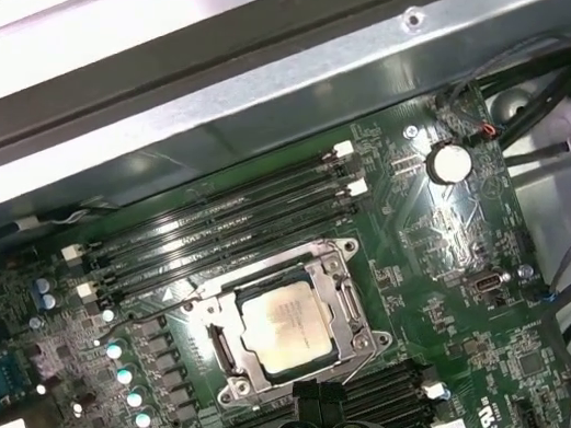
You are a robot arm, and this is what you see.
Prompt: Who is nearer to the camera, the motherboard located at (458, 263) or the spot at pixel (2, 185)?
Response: The spot at pixel (2, 185).

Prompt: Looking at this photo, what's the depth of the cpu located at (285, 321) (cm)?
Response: About 23.4 cm.

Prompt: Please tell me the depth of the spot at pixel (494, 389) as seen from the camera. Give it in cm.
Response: About 24.4 cm.

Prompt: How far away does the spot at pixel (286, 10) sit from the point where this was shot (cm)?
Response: About 8.8 cm.

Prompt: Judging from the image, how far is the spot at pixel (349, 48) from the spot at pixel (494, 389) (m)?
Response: About 0.233 m.

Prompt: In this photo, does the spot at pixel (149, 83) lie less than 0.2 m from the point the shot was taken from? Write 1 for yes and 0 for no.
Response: 1

